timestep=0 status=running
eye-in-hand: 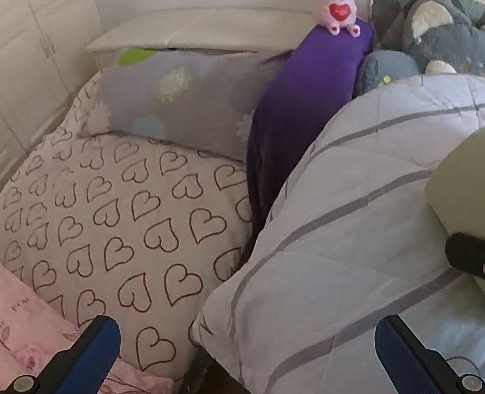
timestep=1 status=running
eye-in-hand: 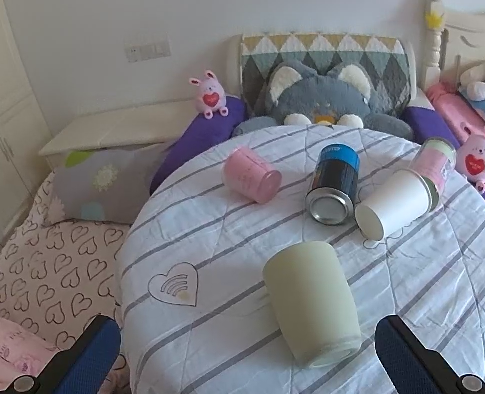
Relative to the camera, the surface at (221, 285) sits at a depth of 0.345 metres.
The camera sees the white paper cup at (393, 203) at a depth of 0.345 metres.
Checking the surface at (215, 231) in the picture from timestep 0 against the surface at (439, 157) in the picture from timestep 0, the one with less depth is the surface at (439, 157) in the picture from timestep 0.
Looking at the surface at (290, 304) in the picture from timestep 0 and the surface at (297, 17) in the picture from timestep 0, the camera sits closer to the surface at (290, 304) in the picture from timestep 0.
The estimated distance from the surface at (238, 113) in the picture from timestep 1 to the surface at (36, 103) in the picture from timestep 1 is 1.570 metres.
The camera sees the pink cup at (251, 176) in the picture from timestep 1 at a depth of 0.428 metres.
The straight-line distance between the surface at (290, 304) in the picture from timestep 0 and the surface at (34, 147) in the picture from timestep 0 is 1.726 metres.
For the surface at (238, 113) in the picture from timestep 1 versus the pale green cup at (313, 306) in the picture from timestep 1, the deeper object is the surface at (238, 113) in the picture from timestep 1.
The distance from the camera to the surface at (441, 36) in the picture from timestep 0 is 0.622 metres.
